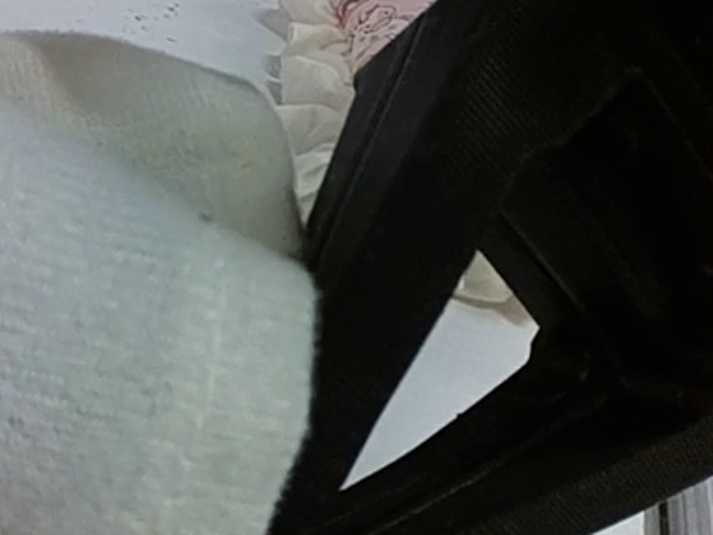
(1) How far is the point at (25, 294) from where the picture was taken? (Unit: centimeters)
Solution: The depth is 5.2 cm.
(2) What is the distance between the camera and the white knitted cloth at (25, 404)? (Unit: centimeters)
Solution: About 5.1 cm.
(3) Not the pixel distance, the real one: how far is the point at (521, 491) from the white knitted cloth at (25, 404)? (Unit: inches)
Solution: Estimated: 2.0 in.
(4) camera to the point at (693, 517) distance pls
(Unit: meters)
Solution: About 0.214 m.
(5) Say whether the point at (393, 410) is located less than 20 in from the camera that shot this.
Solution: yes
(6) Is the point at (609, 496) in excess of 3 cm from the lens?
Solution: yes
